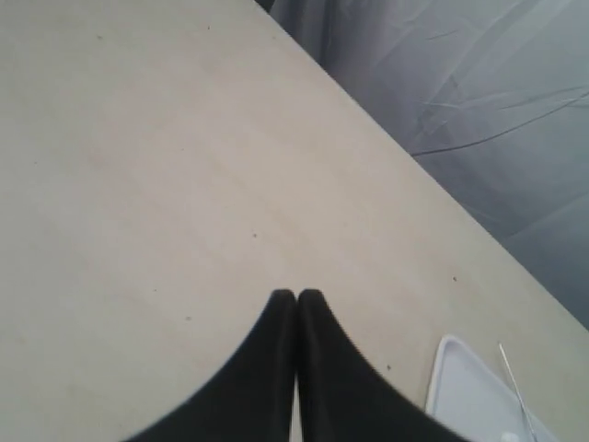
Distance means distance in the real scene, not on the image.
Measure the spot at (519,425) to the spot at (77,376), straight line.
17.5 in
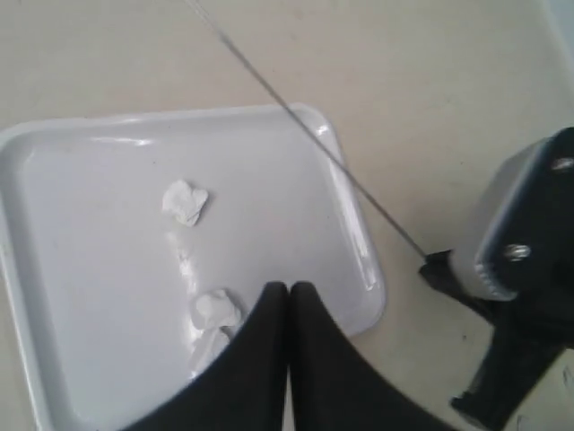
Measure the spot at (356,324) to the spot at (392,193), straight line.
5.2 in
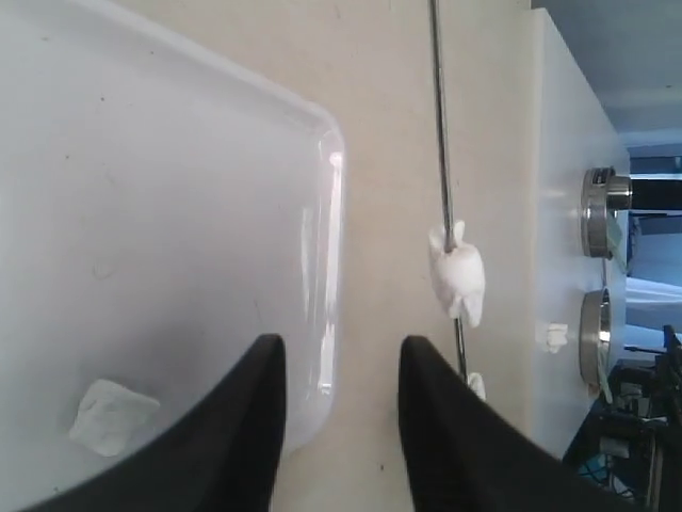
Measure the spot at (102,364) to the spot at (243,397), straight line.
5.5 in
